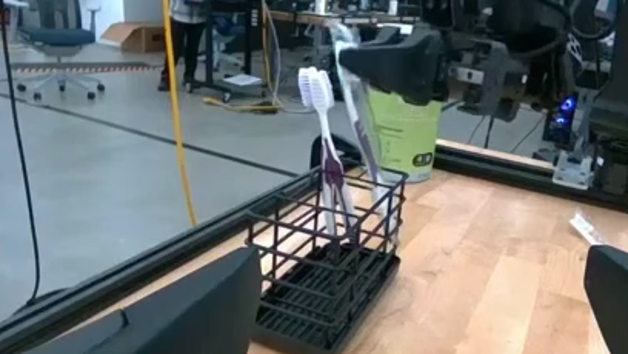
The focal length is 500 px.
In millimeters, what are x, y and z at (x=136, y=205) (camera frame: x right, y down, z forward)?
(-834, 136, 2487)

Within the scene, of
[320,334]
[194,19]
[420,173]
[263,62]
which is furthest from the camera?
[263,62]

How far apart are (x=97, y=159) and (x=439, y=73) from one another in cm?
296.4

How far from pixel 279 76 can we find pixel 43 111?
1891mm

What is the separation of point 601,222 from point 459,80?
0.368 m

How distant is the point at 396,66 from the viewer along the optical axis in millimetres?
386

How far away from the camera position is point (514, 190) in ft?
2.287

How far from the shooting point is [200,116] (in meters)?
4.038

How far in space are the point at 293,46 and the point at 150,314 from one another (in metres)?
4.972

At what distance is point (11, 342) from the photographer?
34.3 cm

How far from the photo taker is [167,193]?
8.680 feet

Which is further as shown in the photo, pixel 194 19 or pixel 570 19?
pixel 194 19

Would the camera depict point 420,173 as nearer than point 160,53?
Yes

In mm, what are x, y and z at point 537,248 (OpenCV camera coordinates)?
(251, 81, 533)

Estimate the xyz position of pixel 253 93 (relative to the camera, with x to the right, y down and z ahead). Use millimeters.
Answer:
(-538, -765, 4651)

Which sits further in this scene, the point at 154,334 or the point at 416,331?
the point at 416,331

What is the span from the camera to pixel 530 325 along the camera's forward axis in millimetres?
399

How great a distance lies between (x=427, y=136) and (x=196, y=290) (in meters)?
0.631

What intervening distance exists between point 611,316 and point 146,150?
10.926 ft

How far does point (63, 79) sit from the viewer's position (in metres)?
4.527

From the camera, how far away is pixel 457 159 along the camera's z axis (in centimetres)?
77.7

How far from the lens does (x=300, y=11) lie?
4.408 meters

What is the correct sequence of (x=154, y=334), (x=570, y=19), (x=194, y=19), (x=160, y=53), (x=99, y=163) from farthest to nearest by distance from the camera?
(x=160, y=53)
(x=194, y=19)
(x=99, y=163)
(x=570, y=19)
(x=154, y=334)
